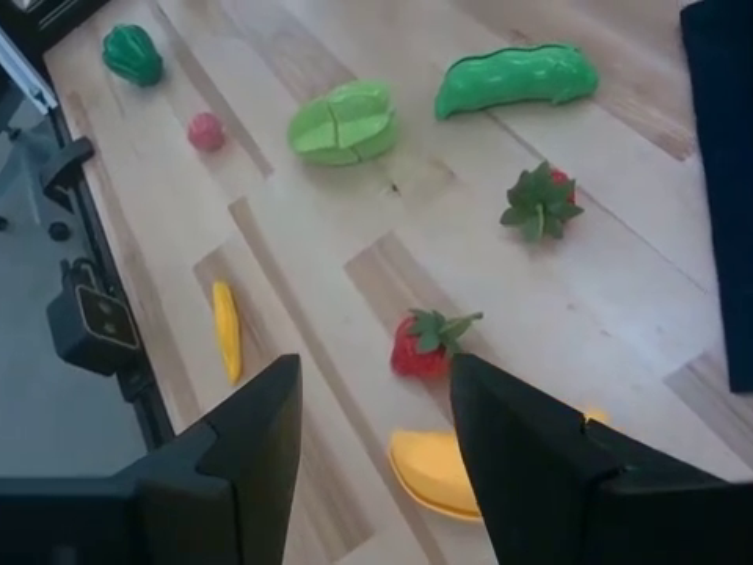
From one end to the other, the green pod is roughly 0.09 m.
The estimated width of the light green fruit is 0.05 m.
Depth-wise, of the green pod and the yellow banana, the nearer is the yellow banana.
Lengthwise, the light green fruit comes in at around 0.07 m.
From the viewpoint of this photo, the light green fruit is 0.32 m away.
